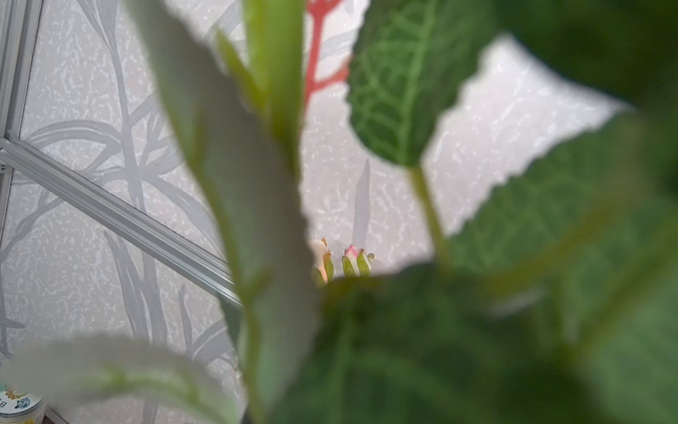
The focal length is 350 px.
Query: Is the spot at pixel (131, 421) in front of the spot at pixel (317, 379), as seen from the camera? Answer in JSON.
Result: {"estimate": false}
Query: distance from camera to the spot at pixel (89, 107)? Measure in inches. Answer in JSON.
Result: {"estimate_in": 18.9}
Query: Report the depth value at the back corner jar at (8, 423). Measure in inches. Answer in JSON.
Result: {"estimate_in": 18.9}
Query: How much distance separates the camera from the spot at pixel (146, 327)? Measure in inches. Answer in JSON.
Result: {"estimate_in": 21.0}
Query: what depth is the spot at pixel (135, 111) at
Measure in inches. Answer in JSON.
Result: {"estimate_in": 18.4}
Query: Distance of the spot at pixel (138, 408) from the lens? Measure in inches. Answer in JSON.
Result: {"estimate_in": 22.2}
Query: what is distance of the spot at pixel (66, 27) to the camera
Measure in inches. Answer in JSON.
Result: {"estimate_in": 18.2}
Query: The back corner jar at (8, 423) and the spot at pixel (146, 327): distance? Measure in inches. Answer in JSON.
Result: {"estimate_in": 8.8}
